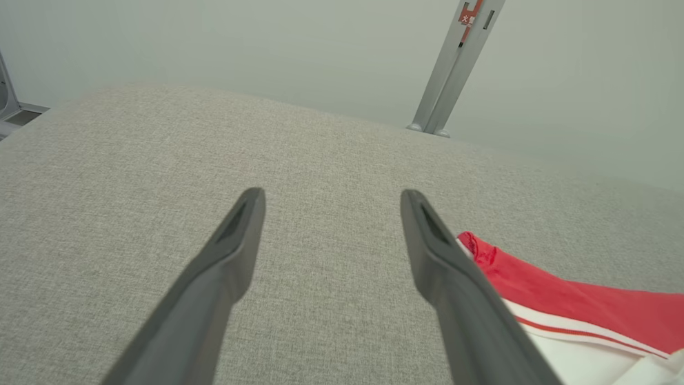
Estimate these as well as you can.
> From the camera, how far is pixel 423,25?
64.8 centimeters.
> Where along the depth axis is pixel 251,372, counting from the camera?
18.7 centimeters.
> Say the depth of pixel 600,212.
39.9 centimeters.
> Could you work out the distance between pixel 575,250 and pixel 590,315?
9.9 centimeters.
